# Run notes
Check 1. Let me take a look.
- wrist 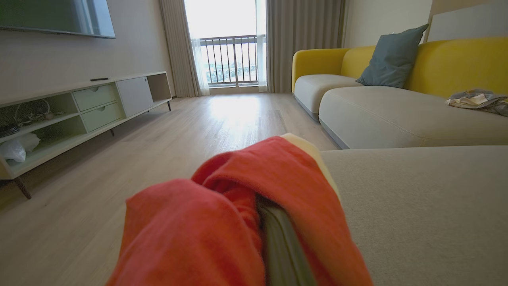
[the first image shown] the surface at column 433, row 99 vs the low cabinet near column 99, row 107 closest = The surface at column 433, row 99.
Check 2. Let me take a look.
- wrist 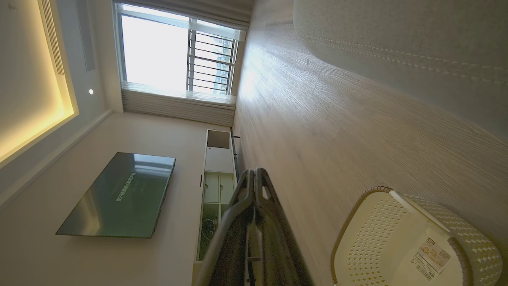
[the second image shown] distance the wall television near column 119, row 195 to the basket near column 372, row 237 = 2.1 metres.
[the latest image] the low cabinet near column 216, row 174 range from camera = 2.0 metres.
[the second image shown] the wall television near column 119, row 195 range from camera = 1.9 metres.
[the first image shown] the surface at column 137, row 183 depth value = 1.1 metres.
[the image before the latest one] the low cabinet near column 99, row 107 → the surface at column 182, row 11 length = 2.5 metres.
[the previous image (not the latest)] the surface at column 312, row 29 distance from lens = 3.3 metres.
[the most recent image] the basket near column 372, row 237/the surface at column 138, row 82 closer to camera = The basket near column 372, row 237.
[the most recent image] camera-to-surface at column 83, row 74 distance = 2.8 metres.
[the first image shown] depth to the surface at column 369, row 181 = 0.4 metres.
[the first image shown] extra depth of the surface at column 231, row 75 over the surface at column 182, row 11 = 0.6 metres.
